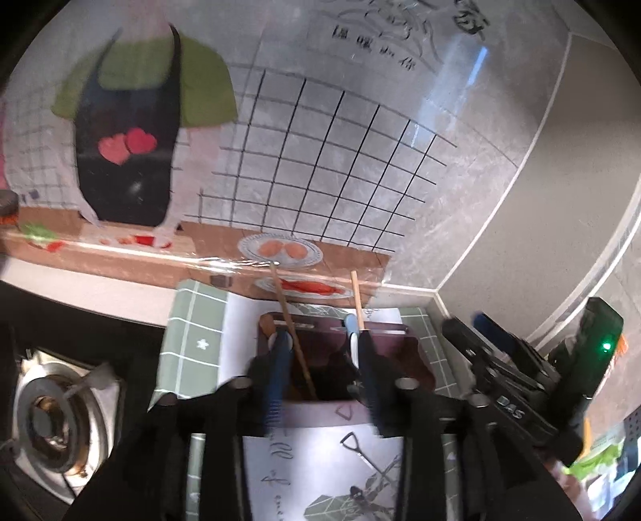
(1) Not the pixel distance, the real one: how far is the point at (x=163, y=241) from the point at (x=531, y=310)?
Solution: about 20.9 inches
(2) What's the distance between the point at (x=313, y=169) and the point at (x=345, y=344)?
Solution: about 7.7 inches
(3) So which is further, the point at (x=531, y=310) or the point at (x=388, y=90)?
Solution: the point at (x=531, y=310)
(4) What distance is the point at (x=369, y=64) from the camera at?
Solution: about 7.1 inches
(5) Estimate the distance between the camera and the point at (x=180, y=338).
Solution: about 10.4 inches
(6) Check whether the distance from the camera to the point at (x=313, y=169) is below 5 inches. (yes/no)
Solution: no
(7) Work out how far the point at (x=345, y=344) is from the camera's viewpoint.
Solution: about 10.1 inches
